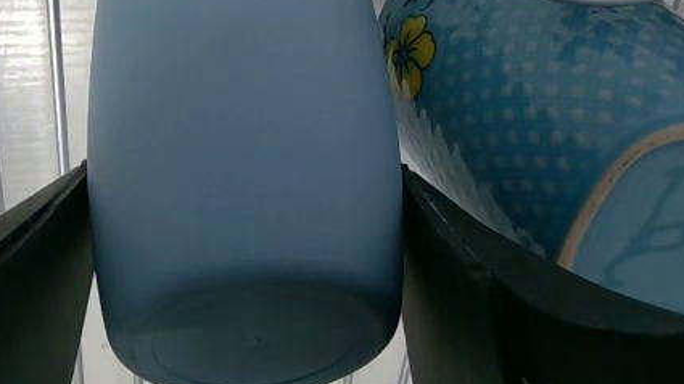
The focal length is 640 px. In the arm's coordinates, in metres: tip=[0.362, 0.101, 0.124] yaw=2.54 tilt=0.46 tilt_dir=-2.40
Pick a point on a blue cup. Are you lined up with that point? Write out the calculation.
Blue cup: pixel (245, 159)
Spot straight below the gripper: (244, 182)
Offset right in the picture ≈ -0.001 m
Offset up in the picture ≈ 0.023 m
Picture right, in the arm's axes = (cos(yaw), sin(yaw)) = (cos(2.54), sin(2.54)) = (-0.824, 0.566)
Picture up, in the arm's axes = (-sin(yaw), cos(yaw)) = (-0.566, -0.824)
Move = offset right × picture right + offset up × picture up = -0.001 × (-0.824, 0.566) + 0.023 × (-0.566, -0.824) = (-0.012, -0.020) m
New position = tip + move = (0.362, 0.101) + (-0.012, -0.020) = (0.350, 0.081) m
Length of the move = √((-0.012)² + (-0.020)²) = 0.023 m
Lined up (within 0.02 m)? 0.023 ≥ 0.02, so no
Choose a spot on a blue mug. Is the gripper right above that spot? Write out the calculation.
Blue mug: pixel (593, 130)
Spot straight below the gripper: (244, 182)
Offset right in the picture ≈ 0.065 m
Offset up in the picture ≈ 0.023 m
Picture right, in the arm's axes = (cos(yaw), sin(yaw)) = (cos(2.54), sin(2.54)) = (-0.824, 0.566)
Picture up, in the arm's axes = (-sin(yaw), cos(yaw)) = (-0.566, -0.824)
Move = offset right × picture right + offset up × picture up = 0.065 × (-0.824, 0.566) + 0.023 × (-0.566, -0.824) = (-0.067, 0.018) m
New position = tip + move = (0.362, 0.101) + (-0.067, 0.018) = (0.295, 0.119) m
Length of the move = √((-0.067)² + 0.018²) = 0.069 m
Lined up (within 0.02 m)? 0.069 ≥ 0.02, so no
